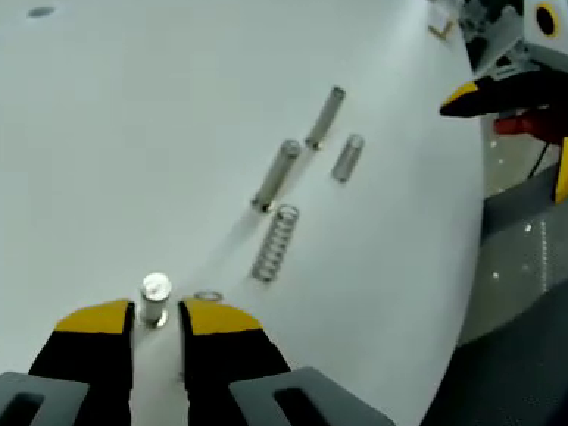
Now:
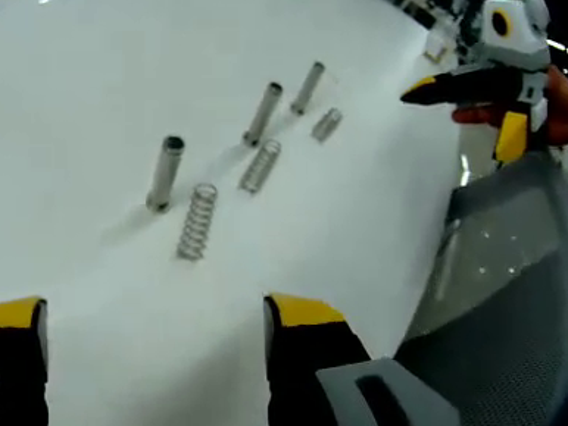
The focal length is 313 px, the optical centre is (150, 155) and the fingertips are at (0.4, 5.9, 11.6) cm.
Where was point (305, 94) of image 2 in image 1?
[323, 126]
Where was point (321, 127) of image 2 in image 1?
[344, 160]
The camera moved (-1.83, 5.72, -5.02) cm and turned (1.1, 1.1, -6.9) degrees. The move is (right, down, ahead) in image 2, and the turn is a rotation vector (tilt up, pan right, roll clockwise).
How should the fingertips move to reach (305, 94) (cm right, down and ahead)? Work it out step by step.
Match in image 1: (323, 126)
Lens distortion: too large to triangulate
Depth ~ 27.7 cm
Right of the camera ~ 15.3 cm
Down from the camera ~ -6.0 cm
Offset = (right, down, depth) - fingertips = (15.3, -6.0, 27.7) - (0.4, 5.9, 11.6) = (14.9, -11.9, 16.1) cm
Would the fingertips close on that exact spot? no
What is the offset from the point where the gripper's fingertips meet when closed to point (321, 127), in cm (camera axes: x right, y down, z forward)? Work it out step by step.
Match in image 1: (344, 160)
Lens distortion: too large to triangulate
Depth ~ 27.4 cm
Right of the camera ~ 16.8 cm
Down from the camera ~ -2.8 cm
Offset = (right, down, depth) - fingertips = (16.8, -2.8, 27.4) - (0.4, 5.9, 11.6) = (16.4, -8.7, 15.8) cm
Would the fingertips close on that exact spot? no
